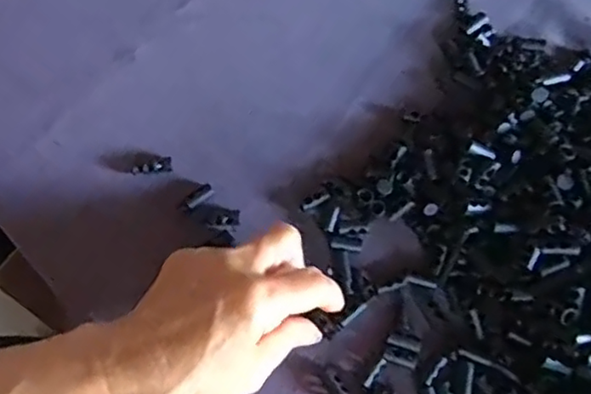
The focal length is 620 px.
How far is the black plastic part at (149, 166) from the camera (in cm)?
37.4
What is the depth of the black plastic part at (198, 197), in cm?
36.6
